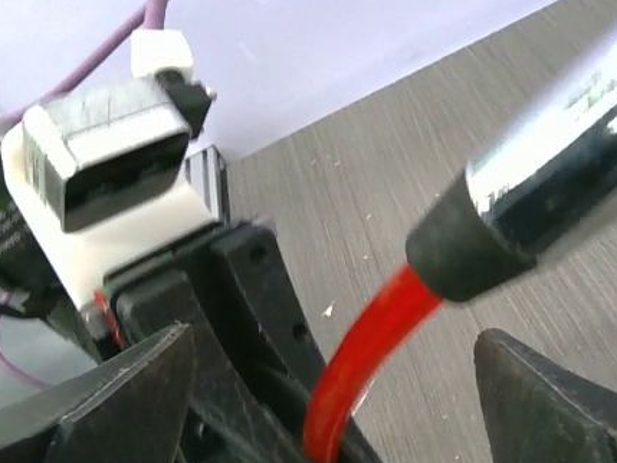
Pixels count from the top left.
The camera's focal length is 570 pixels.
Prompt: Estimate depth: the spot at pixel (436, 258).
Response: 4.5 in

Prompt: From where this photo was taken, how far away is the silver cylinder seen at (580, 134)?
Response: 3.5 in

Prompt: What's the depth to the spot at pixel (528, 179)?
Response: 3.8 in

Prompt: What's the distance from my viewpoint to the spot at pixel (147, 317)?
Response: 7.0 in

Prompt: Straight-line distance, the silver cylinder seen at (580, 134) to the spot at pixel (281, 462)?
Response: 5.4 in

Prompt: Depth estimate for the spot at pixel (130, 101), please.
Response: 6.8 in

